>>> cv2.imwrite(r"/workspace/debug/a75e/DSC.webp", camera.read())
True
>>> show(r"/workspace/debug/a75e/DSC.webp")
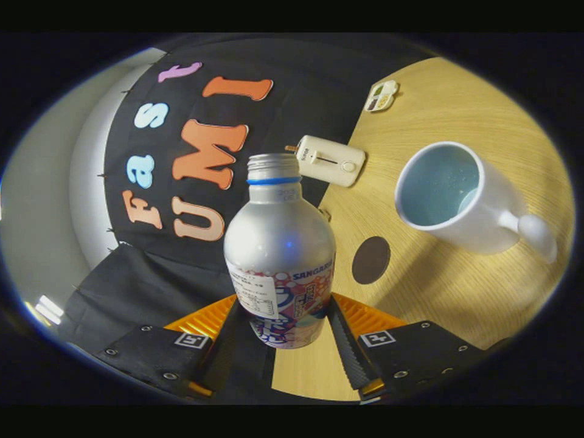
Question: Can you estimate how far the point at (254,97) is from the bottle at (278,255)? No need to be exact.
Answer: approx. 0.80 m

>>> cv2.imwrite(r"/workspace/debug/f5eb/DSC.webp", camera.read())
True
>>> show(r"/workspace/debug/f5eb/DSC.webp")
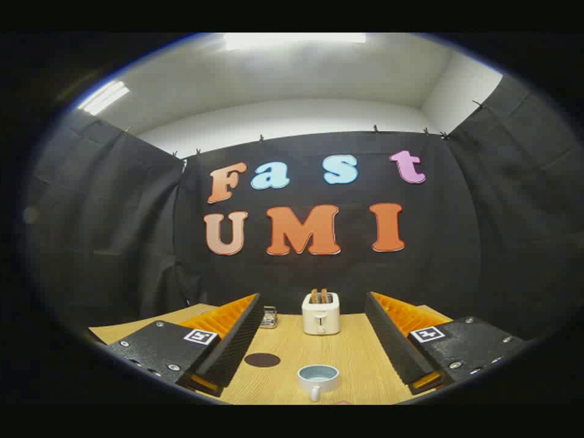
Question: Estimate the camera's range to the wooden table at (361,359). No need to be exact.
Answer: approx. 0.41 m

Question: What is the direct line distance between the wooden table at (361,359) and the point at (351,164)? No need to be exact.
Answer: approx. 1.01 m

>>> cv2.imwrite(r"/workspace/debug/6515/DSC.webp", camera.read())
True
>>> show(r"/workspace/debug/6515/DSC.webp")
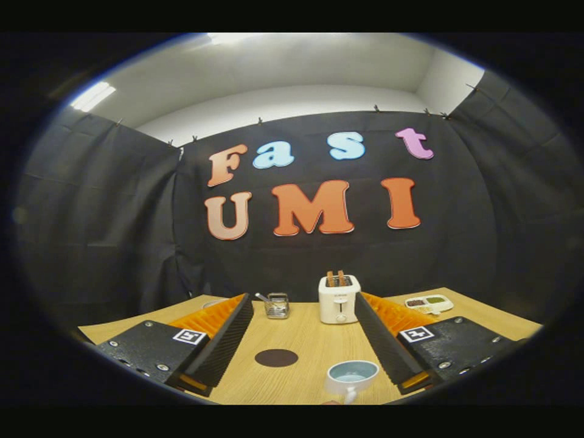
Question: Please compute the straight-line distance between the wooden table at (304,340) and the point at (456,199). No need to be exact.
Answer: approx. 0.97 m

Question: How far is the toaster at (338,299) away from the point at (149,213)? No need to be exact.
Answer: approx. 1.31 m

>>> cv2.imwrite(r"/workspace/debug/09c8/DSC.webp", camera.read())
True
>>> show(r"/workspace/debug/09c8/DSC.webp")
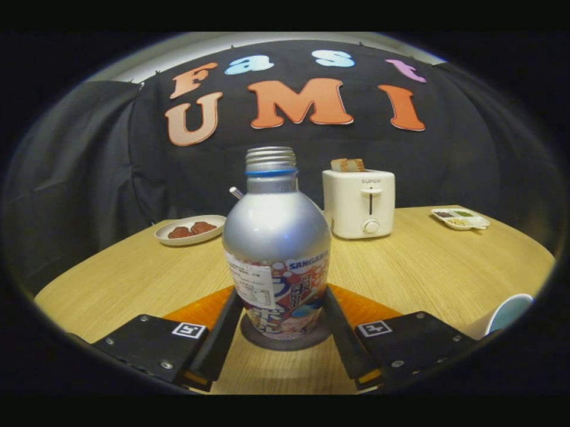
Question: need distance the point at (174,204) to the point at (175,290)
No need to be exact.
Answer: approx. 0.85 m

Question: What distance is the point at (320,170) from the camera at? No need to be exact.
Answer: approx. 0.73 m

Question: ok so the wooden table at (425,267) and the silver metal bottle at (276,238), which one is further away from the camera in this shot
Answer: the wooden table

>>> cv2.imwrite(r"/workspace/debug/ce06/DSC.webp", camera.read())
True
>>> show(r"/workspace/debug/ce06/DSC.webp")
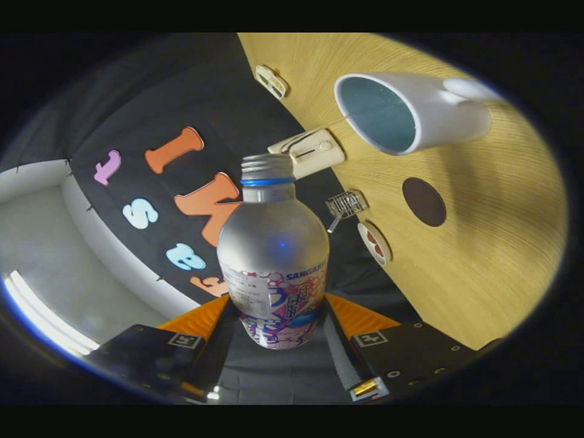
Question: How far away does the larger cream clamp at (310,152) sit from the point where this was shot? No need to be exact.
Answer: approx. 0.46 m

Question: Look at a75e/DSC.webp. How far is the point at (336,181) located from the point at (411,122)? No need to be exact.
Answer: approx. 0.27 m

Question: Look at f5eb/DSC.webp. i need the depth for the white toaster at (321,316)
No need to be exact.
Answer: approx. 0.57 m

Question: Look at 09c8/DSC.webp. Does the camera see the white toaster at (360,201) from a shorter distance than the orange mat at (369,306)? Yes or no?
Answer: no

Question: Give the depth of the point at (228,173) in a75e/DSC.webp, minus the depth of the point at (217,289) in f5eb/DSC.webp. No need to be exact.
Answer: -0.29 m

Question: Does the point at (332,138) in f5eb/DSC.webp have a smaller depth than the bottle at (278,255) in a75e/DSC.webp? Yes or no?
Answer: no

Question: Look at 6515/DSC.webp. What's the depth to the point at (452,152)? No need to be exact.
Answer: approx. 0.75 m

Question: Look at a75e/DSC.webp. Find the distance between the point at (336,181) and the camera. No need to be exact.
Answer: approx. 0.50 m

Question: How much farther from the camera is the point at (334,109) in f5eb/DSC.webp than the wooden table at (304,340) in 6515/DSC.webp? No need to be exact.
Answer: 0.87 m

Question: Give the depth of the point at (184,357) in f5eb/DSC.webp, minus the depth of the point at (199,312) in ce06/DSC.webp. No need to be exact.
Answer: -0.05 m

